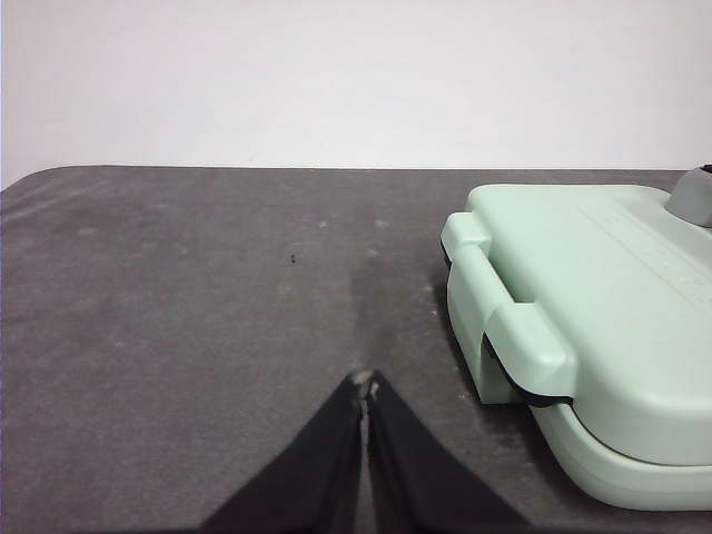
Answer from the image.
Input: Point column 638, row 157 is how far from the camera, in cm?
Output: 74.9 cm
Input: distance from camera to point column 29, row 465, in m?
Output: 0.256 m
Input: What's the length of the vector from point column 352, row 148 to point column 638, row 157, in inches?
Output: 16.6 in
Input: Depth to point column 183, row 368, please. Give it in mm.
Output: 325 mm
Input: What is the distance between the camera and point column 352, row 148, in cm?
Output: 70.4 cm
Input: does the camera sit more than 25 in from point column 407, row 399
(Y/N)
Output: N
